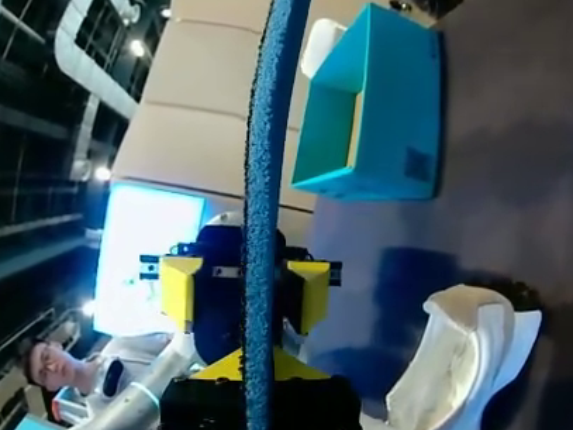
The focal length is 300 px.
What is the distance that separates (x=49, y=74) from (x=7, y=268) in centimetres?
340.9

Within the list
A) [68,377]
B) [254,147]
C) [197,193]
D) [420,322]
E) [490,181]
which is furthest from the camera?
[197,193]

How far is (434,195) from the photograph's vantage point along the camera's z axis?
406mm

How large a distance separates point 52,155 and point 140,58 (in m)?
2.557

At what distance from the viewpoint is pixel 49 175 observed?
417.2 cm

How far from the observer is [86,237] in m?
5.190

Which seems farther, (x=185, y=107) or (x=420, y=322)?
(x=185, y=107)

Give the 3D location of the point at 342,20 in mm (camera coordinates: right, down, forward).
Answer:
(529, -1720, 2184)

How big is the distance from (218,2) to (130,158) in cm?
150.5

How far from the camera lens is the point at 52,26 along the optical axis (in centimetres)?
266.3

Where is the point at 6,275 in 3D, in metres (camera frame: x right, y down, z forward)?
(-4.645, 0.899, 3.204)

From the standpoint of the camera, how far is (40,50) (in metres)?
2.817

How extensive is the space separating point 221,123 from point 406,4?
73.75 inches

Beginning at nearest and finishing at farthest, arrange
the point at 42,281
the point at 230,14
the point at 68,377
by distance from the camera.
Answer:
the point at 68,377, the point at 230,14, the point at 42,281

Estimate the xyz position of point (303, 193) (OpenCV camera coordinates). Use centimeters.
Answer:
(11.9, -14.9, 208.1)

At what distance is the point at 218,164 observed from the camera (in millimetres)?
2026

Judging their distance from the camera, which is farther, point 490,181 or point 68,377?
point 68,377

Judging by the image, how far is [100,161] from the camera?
5.233 m

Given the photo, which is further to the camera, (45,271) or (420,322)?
(45,271)

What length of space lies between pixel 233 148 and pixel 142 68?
4.525 metres

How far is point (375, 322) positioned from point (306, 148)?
44.5 cm

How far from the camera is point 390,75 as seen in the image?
1.254 feet

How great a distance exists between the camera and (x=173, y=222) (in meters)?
1.809
